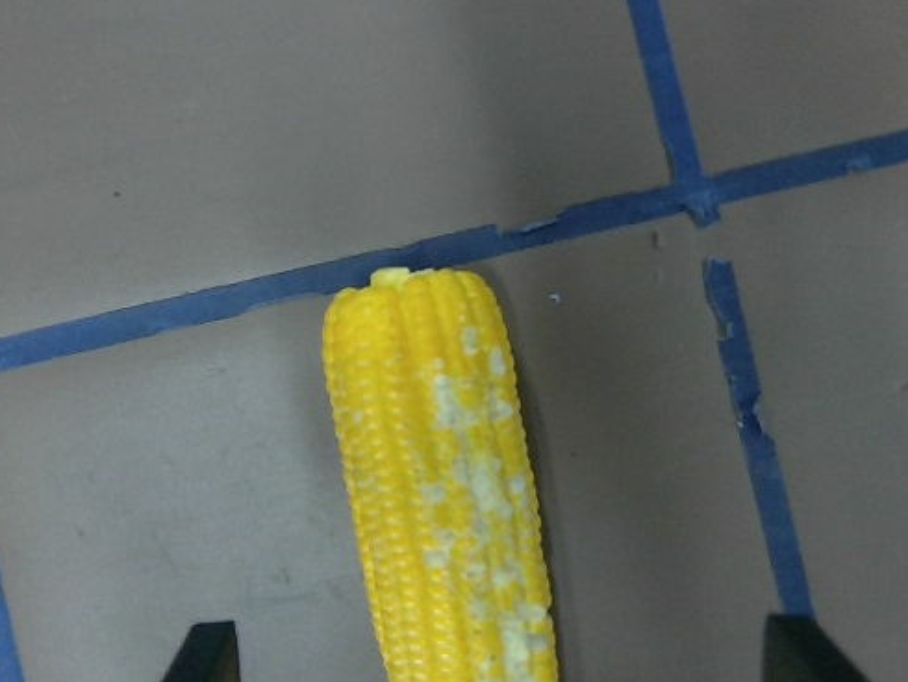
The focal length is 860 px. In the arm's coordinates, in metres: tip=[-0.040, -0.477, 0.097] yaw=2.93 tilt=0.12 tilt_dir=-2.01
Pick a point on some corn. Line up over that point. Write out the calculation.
Corn: at (453, 532)
Going straight down, the gripper lands at: (470, 557)
Error right in the picture ≈ -0.003 m
Error up in the picture ≈ 0.006 m
Picture right, in the arm's axes = (cos(yaw), sin(yaw)) = (cos(2.93), sin(2.93)) = (-0.978, 0.210)
Picture up, in the arm's axes = (-sin(yaw), cos(yaw)) = (-0.210, -0.978)
Move = error right × picture right + error up × picture up = -0.003 × (-0.978, 0.210) + 0.006 × (-0.210, -0.978) = (0.002, -0.006) m
Goal = tip + move = (-0.040, -0.477) + (0.002, -0.006) = (-0.038, -0.483) m
Length of the move = √(0.002² + (-0.006)²) = 0.006 m
Lined up already (within 0.02 m)? 0.006 < 0.02, so yes
